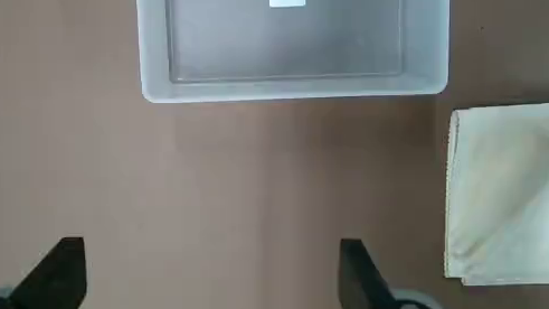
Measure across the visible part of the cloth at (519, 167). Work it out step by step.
Real span ≈ 23.9 cm
Edges: (519, 105), (519, 282)
Span in the image = 282 − 105 = 177 px
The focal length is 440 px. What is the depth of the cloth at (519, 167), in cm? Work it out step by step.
Distance from the camera = focal length × real span / span in the image = 440 × 23.9 / 177 = 59.4 cm
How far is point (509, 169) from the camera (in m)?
0.559
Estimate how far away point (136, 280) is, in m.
0.599
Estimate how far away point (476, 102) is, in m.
0.559
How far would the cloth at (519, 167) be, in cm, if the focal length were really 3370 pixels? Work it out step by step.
Distance from the camera = focal length × real span / span in the image = 3370 × 23.9 / 177 = 455.0 cm
